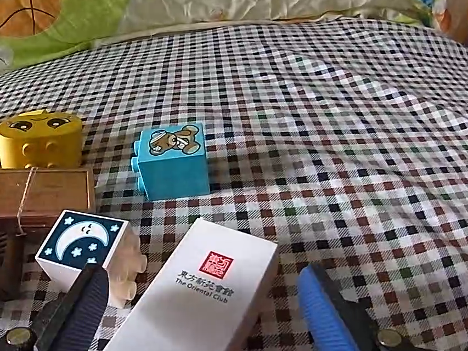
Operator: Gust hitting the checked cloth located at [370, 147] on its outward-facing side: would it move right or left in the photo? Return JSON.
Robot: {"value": "left"}
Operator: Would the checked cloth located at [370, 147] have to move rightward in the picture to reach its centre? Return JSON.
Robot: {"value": "no"}
